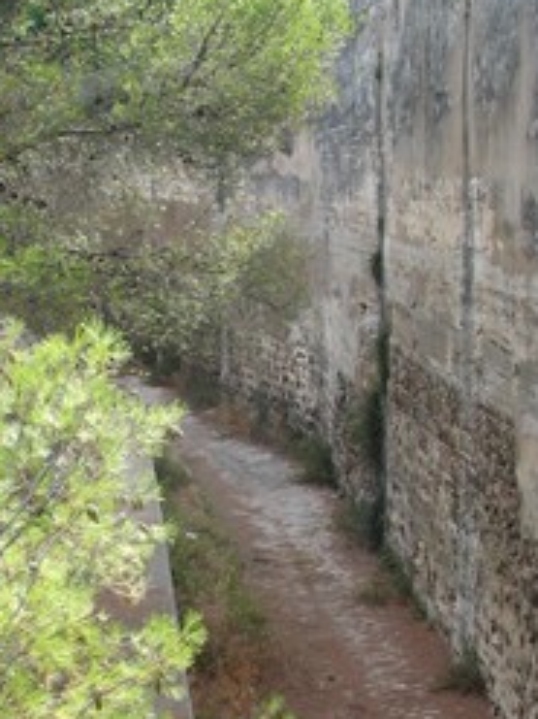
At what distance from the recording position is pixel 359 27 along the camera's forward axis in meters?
14.3

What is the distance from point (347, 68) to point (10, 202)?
16.5 ft

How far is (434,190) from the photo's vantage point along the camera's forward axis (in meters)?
11.6

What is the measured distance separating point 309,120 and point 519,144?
7.10 metres

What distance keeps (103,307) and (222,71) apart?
1.80 metres

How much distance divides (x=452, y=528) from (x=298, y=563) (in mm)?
3136

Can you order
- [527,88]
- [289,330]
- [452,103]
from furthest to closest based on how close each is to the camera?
[289,330] > [452,103] > [527,88]

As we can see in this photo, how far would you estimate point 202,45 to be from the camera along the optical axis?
10.7 meters

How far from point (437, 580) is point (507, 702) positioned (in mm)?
2093

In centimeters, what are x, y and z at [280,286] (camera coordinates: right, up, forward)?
(10, 64, 1386)

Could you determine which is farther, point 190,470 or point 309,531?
point 190,470

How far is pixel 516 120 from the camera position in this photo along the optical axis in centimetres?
931

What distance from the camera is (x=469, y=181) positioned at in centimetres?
1052

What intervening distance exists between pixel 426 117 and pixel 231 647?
4.34m

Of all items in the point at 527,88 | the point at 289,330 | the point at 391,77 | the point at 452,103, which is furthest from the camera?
the point at 289,330

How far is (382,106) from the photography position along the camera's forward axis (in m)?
13.4

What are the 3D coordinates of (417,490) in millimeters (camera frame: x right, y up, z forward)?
(1227, -1085, 12530)

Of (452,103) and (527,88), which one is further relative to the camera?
(452,103)

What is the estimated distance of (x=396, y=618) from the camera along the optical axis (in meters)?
12.4

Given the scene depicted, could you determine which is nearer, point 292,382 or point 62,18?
point 62,18

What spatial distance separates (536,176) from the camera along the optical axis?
888 centimetres

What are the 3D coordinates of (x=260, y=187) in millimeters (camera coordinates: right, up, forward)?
(-121, 2156, 19663)

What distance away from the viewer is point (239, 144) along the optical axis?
10790mm
